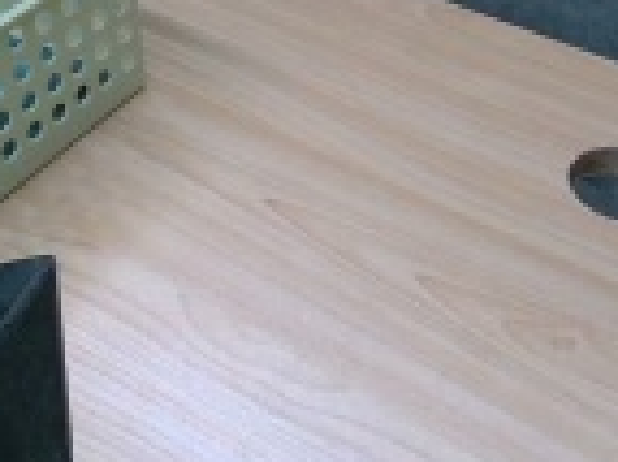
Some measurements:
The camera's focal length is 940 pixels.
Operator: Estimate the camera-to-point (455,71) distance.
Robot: Roughly 46.9 cm
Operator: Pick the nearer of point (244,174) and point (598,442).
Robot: Point (598,442)
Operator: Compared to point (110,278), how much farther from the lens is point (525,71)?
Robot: Roughly 9.7 cm
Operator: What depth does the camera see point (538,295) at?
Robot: Roughly 36.7 cm
